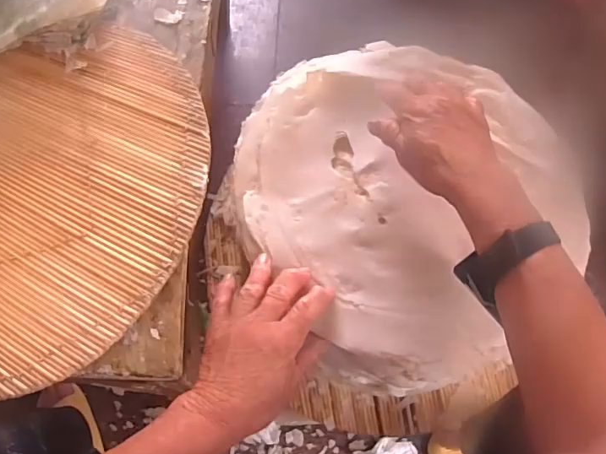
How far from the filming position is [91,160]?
17.57 inches

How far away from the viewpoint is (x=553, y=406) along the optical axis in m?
0.278

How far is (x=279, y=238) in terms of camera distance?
0.467 meters

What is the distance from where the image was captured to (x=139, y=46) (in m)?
0.506

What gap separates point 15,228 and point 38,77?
18.1 cm

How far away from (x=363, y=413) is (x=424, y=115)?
13.27 inches

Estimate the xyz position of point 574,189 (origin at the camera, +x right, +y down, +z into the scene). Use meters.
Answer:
(0.294, -0.040, 0.506)

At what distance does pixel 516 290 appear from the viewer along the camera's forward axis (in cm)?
33.0

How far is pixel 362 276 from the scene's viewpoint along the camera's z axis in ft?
1.506

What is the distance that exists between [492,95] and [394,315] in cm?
27.4

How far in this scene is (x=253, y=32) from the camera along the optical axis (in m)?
1.174

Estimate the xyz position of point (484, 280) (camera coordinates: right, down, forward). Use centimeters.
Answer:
(13.6, 4.0, 37.2)

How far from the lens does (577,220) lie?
48.9 cm

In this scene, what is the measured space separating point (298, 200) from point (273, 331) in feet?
0.448

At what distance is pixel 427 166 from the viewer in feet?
1.314

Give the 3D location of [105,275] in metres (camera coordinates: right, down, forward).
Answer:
(-0.159, 0.039, 0.397)

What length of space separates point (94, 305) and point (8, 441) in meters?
0.138
